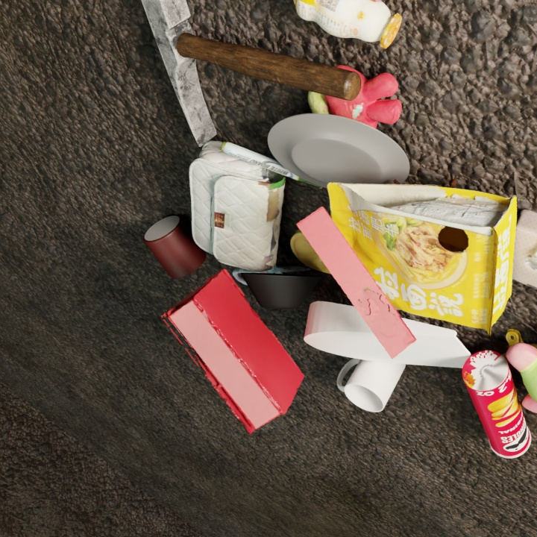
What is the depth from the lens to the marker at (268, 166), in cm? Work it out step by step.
Opposite edges: (220, 148), (323, 187)
Physical span parallel to the image plane ≈ 14.9 cm
Apparent span = sqrt((323 - 220)^2 + (187 - 148)^2) = 110 px
Focal length ≈ 680 px
Distance from the camera = focal length * physical span / apparent span = 680 * 14.9 / 110 = 92.1 cm
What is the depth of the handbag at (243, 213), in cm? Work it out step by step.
Opposite edges: (224, 143), (224, 264)
Physical span parallel to the image plane ≈ 17.9 cm
Apparent span = 264 - 143 = 121 px
Distance from the camera = focal length * physical span / apparent span = 680 * 17.9 / 121 = 100.6 cm
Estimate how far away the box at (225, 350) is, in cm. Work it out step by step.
Opposite edges: (192, 292), (285, 413)
Physical span parallel to the image plane ≈ 24.2 cm
Apparent span = sqrt((285 - 192)^2 + (413 - 292)^2) = 153 px
Distance from the camera = focal length * physical span / apparent span = 680 * 24.2 / 153 = 107.6 cm
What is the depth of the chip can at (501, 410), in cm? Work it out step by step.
Opposite edges: (480, 351), (515, 458)
Physical span parallel to the image plane ≈ 17.3 cm
Apparent span = sqrt((515 - 480)^2 + (458 - 351)^2) = 113 px
Distance from the camera = focal length * physical span / apparent span = 680 * 17.3 / 113 = 104.1 cm
